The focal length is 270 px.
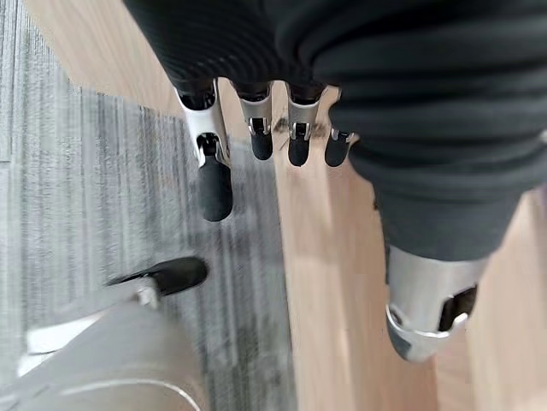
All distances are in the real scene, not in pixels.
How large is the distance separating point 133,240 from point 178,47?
1.755 feet

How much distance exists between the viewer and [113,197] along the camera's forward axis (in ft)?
1.73

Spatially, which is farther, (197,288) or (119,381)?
(197,288)

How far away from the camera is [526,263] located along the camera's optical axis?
228 millimetres

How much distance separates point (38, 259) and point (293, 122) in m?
0.55

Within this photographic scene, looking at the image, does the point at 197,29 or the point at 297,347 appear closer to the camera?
the point at 197,29

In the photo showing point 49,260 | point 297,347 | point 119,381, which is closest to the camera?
point 119,381

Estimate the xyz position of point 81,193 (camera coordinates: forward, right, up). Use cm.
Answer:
(51.0, -37.7, 5.3)

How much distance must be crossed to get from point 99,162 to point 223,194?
1.756 ft

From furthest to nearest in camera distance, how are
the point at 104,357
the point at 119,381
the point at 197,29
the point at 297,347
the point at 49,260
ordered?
1. the point at 297,347
2. the point at 49,260
3. the point at 104,357
4. the point at 119,381
5. the point at 197,29

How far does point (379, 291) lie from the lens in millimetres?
616

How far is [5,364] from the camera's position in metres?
0.44

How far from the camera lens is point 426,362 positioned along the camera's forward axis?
633 millimetres

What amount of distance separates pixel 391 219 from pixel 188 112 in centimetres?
9.5

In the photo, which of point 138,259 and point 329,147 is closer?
point 329,147

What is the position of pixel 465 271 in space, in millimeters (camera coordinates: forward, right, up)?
(61, 42, -11)

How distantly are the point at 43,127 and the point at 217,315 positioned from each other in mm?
493

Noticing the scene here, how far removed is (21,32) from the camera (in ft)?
1.66

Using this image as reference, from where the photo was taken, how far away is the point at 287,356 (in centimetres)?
60.5

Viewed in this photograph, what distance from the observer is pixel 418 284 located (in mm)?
67

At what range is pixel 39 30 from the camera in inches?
14.28

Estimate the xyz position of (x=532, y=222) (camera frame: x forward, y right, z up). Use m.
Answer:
(0.237, 0.222, -0.001)

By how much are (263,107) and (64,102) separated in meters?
0.57
